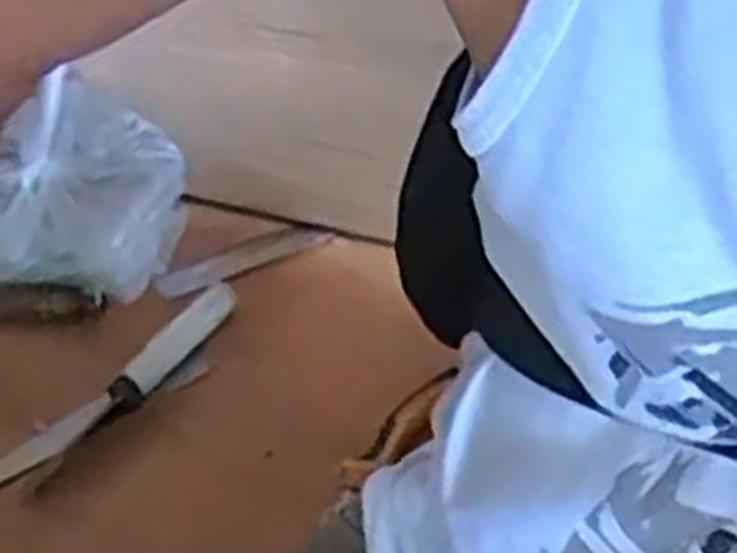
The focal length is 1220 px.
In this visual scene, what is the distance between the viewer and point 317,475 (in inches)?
26.72

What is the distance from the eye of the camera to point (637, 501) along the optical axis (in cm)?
32.4

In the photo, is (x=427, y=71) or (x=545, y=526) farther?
(x=427, y=71)

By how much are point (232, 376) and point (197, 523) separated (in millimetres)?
94

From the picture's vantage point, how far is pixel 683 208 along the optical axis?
8.53 inches

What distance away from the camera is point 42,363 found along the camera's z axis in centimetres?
73.7

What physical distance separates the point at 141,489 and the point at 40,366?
114mm

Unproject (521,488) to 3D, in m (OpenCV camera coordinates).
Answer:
(0.045, 0.063, 0.368)

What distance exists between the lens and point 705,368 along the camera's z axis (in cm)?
23.1

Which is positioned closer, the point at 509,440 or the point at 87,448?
the point at 509,440

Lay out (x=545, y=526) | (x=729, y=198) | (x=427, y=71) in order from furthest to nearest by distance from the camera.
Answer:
(x=427, y=71) → (x=545, y=526) → (x=729, y=198)

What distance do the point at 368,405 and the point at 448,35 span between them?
22.6 cm

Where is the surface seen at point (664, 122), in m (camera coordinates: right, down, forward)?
(0.050, -0.026, 0.210)

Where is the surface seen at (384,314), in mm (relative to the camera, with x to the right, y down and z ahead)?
(9, 23, 742)

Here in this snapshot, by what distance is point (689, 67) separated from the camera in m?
0.202

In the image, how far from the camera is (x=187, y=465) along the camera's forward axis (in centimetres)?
68.5

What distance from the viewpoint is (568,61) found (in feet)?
0.692

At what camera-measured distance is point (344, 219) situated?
2.727 ft

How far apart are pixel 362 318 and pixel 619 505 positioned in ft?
1.382

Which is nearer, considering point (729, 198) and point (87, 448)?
point (729, 198)

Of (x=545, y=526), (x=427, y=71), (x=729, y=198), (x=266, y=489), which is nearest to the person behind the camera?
(x=729, y=198)

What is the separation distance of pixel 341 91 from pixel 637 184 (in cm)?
54.8
